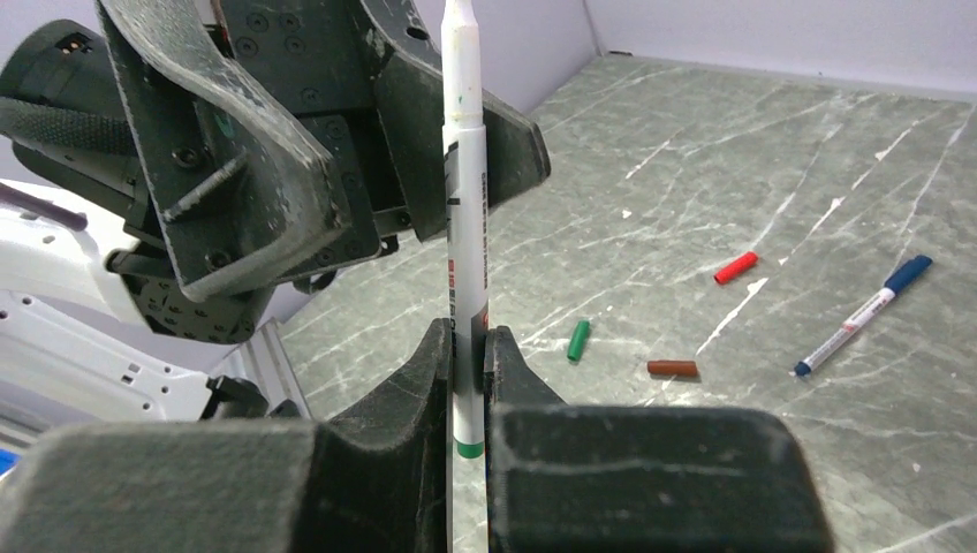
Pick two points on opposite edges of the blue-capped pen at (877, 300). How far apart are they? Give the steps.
Real size: about 14.3 cm
Opposite edges: (795, 374), (926, 257)
Size in the image = sqrt((926 - 795)^2 + (374 - 257)^2) = 176 px
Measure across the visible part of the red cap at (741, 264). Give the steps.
Real size: about 4.5 cm
Opposite edges: (715, 281), (756, 255)
Size in the image = sqrt((756 - 715)^2 + (281 - 255)^2) = 49 px
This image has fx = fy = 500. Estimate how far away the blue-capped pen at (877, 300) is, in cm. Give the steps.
Distance = focal length * real size / size in the image = 500 * 14.3 / 176 = 40.6 cm
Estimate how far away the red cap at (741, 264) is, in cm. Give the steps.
Distance = focal length * real size / size in the image = 500 * 4.5 / 49 = 45.9 cm
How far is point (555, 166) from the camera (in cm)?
71.5
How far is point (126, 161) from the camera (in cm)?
20.4
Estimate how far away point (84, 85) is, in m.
0.19
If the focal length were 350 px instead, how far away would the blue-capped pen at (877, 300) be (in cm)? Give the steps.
Distance = focal length * real size / size in the image = 350 * 14.3 / 176 = 28.4 cm
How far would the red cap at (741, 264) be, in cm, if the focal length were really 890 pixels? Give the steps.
Distance = focal length * real size / size in the image = 890 * 4.5 / 49 = 81.7 cm
